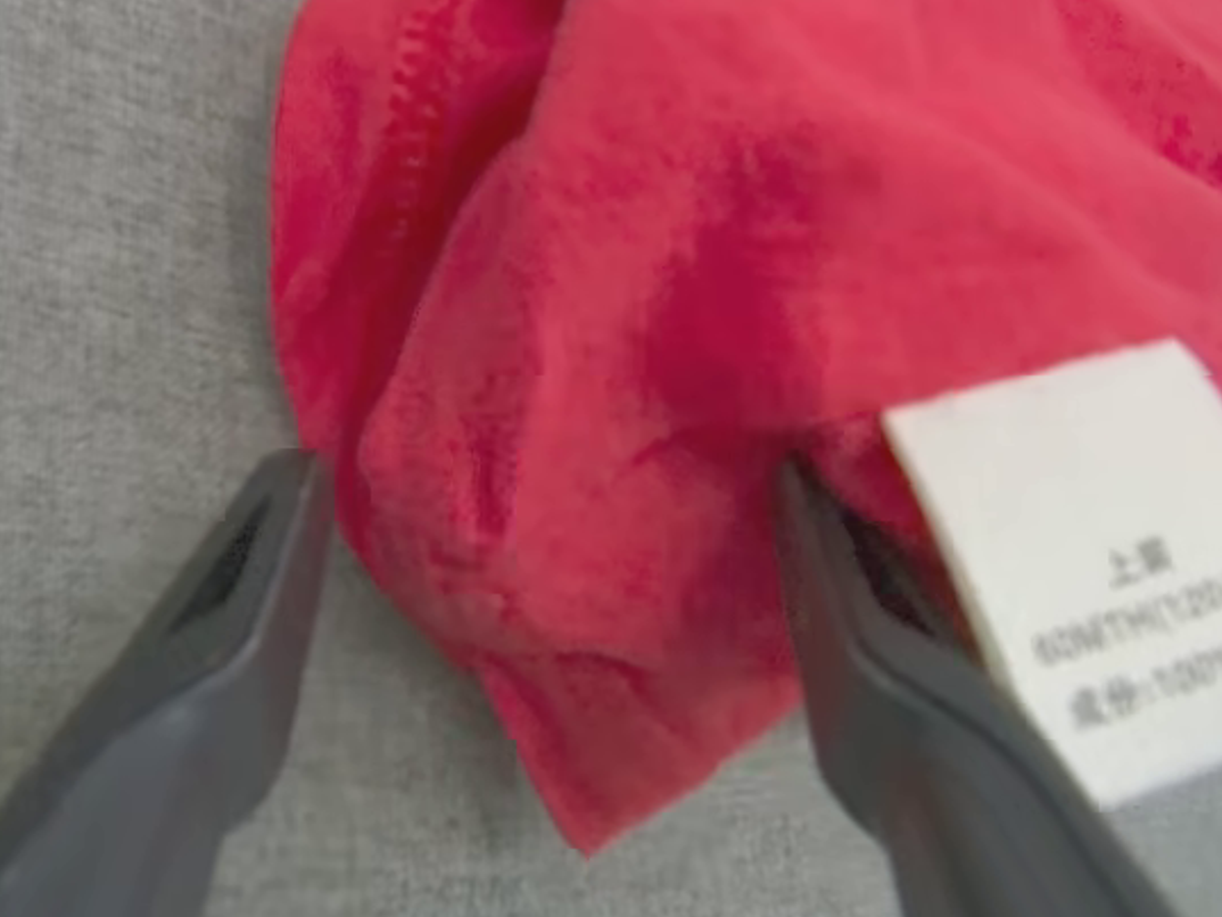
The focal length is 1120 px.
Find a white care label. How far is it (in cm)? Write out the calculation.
Location: (1088, 481)
Opposite edges: (1043, 371), (1215, 768)
Apparent size = √((1215 - 1043)² + (768 - 371)²) = 433 px
Real size ≈ 3.1 cm
Distance = focal length · real size / apparent size = 1120 · 3.1 / 433 = 8.0 cm
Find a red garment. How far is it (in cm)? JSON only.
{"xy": [783, 139], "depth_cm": 9.1}
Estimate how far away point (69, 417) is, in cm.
10.8
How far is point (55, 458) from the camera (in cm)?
10.6
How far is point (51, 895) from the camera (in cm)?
6.3
